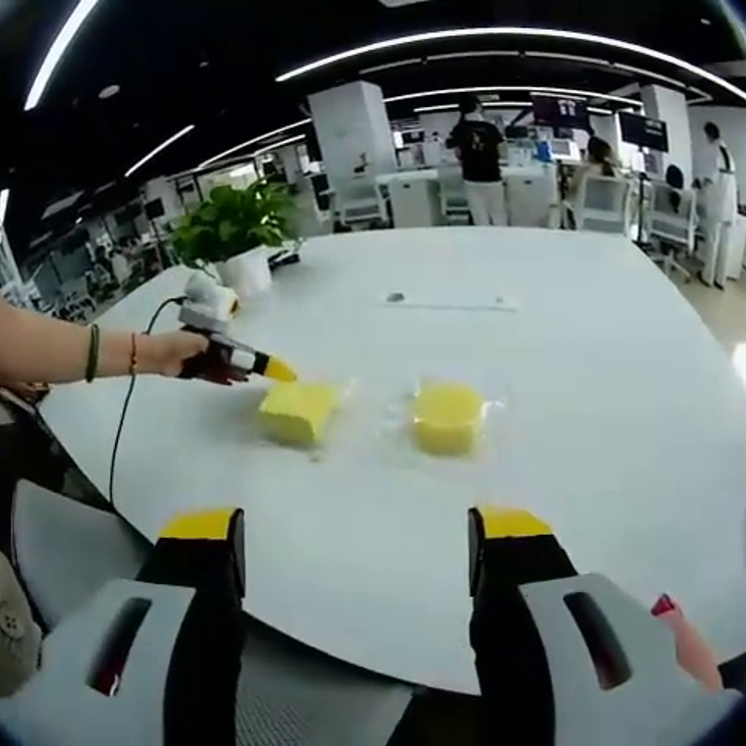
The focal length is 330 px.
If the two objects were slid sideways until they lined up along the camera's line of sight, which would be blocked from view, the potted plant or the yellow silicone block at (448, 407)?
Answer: the potted plant
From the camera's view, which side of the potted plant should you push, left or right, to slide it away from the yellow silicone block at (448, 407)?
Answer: right
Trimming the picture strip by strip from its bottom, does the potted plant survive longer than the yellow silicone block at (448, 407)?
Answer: yes
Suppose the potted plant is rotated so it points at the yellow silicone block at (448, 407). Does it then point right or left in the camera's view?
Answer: right
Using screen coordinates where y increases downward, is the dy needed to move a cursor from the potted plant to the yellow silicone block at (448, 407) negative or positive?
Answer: positive
